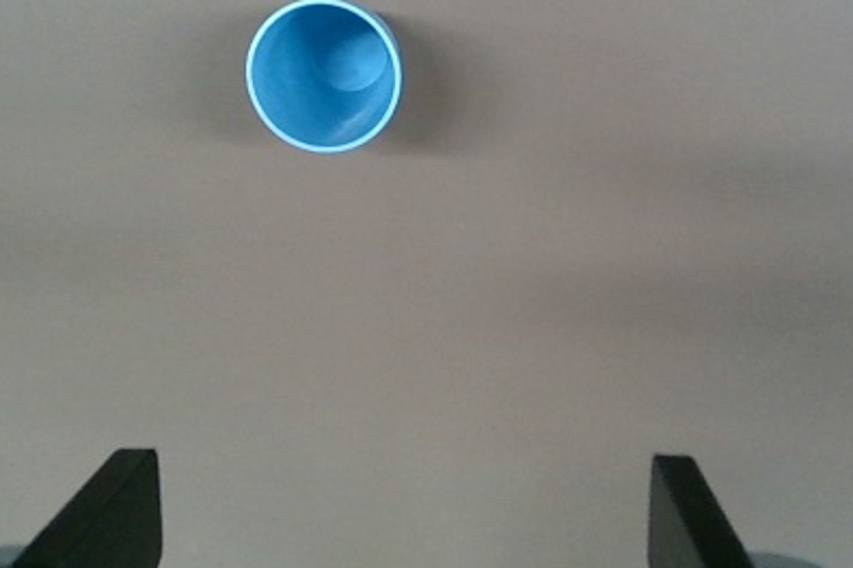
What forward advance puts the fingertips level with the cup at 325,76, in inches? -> About 14.7 in along the axis.
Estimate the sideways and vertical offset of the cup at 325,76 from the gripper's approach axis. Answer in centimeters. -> You'd move 7.5 cm to the left and 7.4 cm up.
